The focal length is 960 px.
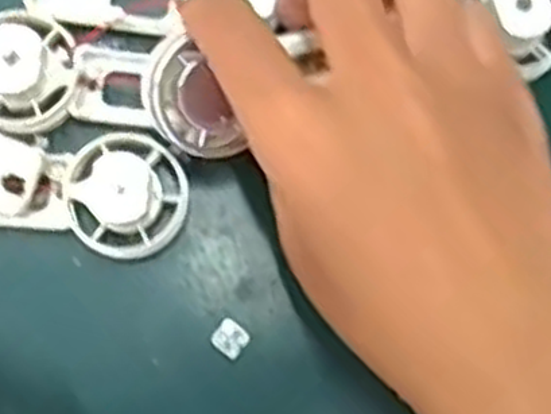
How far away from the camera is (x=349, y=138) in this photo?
9.80 inches

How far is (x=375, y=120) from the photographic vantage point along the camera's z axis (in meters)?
0.248

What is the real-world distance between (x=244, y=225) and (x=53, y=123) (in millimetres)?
73

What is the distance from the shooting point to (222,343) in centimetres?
31.7

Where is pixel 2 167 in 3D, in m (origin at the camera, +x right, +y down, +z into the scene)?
(-0.088, -0.013, 0.303)

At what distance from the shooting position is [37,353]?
0.317m

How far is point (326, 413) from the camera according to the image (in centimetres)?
31.5

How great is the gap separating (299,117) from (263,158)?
0.050ft

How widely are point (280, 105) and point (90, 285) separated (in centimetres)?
10.7

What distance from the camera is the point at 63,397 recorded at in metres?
0.316

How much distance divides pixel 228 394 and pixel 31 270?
0.077 metres

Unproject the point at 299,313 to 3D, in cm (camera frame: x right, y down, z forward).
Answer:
(0.8, 3.5, 32.1)

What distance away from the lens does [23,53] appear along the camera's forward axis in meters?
0.298

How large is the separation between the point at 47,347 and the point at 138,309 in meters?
0.032

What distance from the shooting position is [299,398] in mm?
316

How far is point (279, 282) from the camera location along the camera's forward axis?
32.4 cm

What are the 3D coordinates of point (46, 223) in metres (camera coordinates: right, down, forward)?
(-0.076, 0.005, 0.316)
